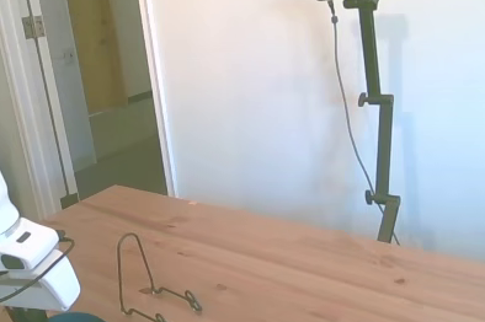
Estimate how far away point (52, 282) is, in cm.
62.4
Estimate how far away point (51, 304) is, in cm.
64.8
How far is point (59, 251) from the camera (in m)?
0.653
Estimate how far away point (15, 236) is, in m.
0.639
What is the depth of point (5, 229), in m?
0.630
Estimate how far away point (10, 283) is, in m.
0.664
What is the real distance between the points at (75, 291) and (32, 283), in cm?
5.8
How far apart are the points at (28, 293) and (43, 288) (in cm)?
3.2
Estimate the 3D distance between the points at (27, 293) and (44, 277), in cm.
6.0
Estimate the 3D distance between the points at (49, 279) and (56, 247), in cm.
4.8
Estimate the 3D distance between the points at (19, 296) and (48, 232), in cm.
10.4
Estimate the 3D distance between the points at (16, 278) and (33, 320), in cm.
7.9
